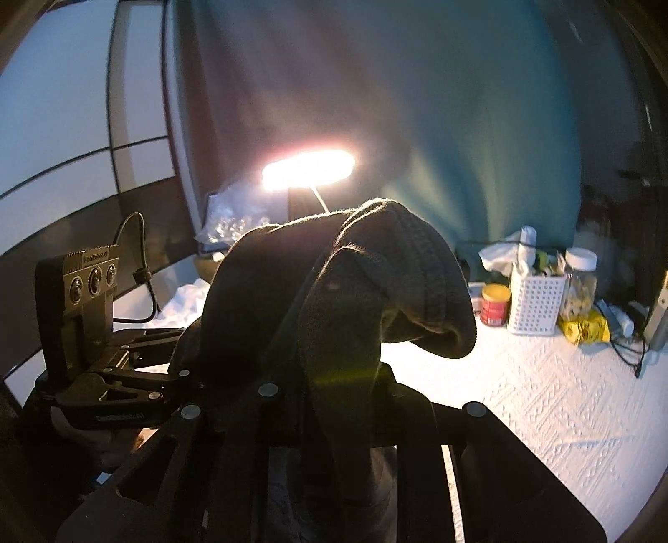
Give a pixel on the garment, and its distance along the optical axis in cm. (334, 301), 9 centimeters
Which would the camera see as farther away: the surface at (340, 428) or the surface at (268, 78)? surface at (268, 78)
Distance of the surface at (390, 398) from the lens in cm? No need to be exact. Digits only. 8
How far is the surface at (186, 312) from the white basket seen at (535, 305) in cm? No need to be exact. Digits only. 69
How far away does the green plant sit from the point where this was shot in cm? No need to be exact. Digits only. not found
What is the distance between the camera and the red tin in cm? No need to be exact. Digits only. 38
